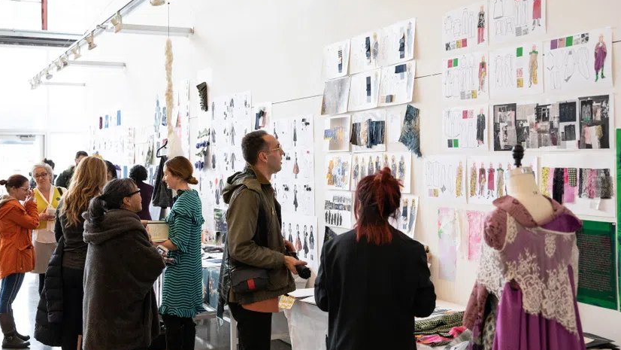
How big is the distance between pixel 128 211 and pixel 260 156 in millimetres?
861

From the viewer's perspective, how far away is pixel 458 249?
13.5 ft

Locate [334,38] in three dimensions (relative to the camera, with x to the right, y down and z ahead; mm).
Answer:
(184, -1060, 5227)

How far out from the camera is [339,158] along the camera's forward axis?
5147 mm

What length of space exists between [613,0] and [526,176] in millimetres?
1163

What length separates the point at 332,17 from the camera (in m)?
5.26

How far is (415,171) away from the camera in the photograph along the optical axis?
4.41 metres

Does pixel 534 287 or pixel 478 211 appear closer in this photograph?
pixel 534 287

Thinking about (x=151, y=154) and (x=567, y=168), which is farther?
(x=151, y=154)

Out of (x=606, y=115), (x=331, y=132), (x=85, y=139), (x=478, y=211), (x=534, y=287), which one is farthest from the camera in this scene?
(x=85, y=139)

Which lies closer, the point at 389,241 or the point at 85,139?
the point at 389,241

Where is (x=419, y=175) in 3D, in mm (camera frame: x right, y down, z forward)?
(712, 5, 4375)

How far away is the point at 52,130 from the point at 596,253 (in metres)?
13.3

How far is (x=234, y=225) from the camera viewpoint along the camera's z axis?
3.40 metres

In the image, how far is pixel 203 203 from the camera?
7663mm

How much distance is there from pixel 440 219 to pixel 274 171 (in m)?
1.20

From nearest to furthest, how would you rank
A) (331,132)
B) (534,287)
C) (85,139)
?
(534,287) < (331,132) < (85,139)

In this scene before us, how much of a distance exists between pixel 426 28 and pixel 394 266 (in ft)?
7.13

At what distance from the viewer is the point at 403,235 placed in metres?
2.64

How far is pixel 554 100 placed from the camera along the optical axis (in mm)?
3443

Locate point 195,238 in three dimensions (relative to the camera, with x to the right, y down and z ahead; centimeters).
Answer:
(-78, 43, 452)

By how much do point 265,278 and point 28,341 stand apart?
375 centimetres

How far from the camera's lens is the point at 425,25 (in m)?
4.29
